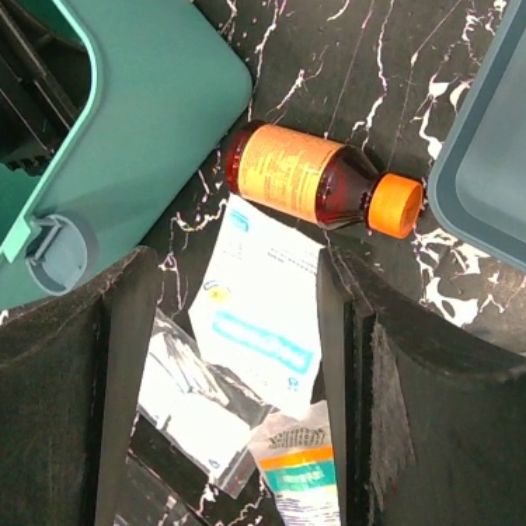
Question: Give your best guess for how wide the bottle is.
Answer: 4.1 centimetres

Question: Estimate the true distance between the orange cap at x=394, y=209 and the bottle at x=319, y=181.
Answer: 3.8 centimetres

Question: Checking: how far is the white packet at x=291, y=449 from my camera right now?
Answer: 32.6 centimetres

